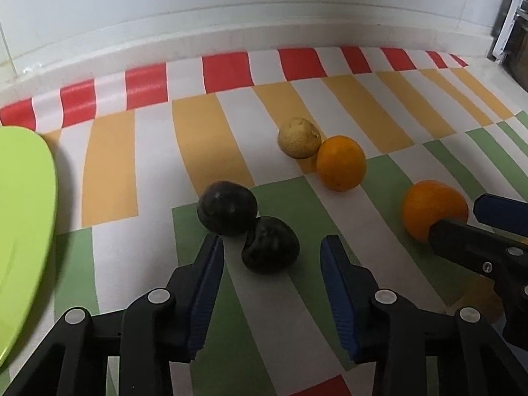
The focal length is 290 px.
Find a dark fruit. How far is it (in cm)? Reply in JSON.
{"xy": [270, 249], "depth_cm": 12.6}
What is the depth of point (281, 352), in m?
0.111
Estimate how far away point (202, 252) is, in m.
0.100
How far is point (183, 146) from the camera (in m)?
0.194
